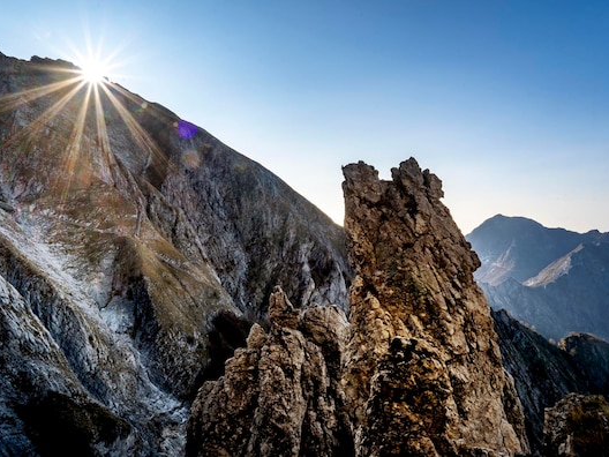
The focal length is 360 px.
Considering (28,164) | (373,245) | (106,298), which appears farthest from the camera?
(28,164)

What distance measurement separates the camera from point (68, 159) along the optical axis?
6047 centimetres

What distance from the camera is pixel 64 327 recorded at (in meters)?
33.5

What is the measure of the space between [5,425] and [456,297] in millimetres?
27157

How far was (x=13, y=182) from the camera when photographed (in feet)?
170

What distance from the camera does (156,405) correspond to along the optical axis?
3671 centimetres

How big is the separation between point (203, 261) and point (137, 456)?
51968 millimetres

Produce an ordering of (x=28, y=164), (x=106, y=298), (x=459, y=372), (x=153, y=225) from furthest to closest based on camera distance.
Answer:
1. (x=153, y=225)
2. (x=28, y=164)
3. (x=106, y=298)
4. (x=459, y=372)

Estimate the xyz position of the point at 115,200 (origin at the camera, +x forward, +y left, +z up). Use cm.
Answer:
(5877, 3130, 468)

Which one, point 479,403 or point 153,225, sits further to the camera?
point 153,225

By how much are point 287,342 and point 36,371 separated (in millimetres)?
18037

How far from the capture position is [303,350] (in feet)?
93.3

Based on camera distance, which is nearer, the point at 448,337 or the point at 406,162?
the point at 448,337

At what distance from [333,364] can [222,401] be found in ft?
30.2

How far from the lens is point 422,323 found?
57.0 ft

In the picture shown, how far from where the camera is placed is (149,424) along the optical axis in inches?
1313

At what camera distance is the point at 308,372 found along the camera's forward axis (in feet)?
89.9

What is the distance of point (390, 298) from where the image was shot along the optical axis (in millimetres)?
18321

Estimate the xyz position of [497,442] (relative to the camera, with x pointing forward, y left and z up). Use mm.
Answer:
(16028, -8645, -9572)

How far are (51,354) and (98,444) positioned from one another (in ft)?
27.0

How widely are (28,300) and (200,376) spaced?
2043 centimetres

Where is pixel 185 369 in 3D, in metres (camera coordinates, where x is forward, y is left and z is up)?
(43.25, 14.54, -17.25)

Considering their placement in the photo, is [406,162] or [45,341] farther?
[45,341]
